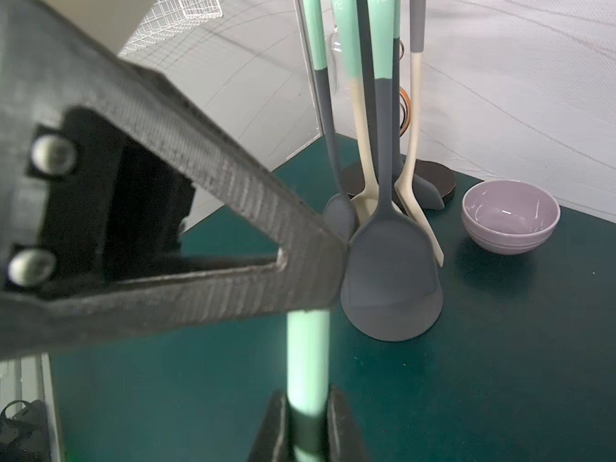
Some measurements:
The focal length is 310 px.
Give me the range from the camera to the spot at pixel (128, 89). 57 mm
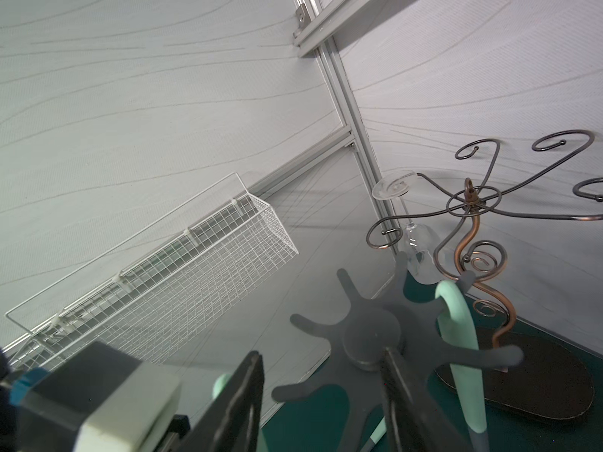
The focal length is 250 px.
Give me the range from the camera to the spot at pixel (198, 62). 421 mm
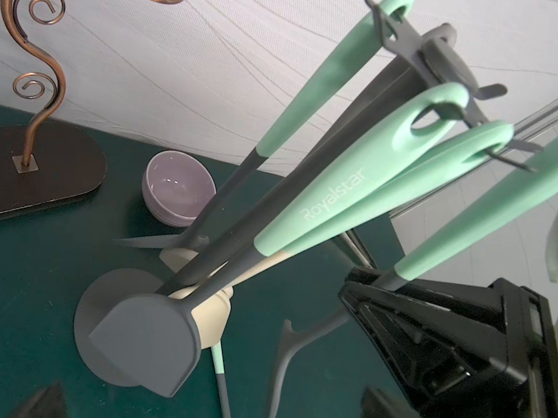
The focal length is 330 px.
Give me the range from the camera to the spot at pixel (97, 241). 411 mm
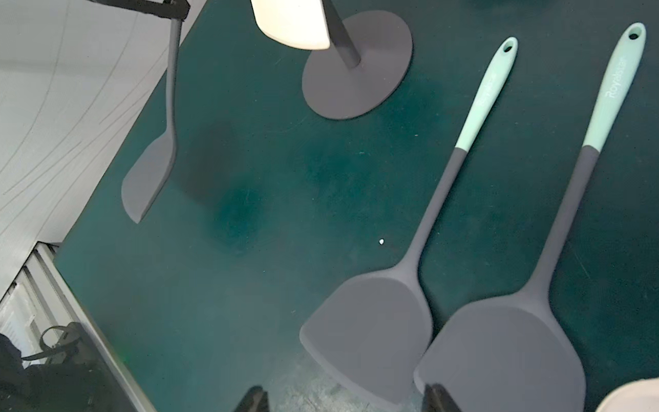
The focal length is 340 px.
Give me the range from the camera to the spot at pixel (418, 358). 237 mm
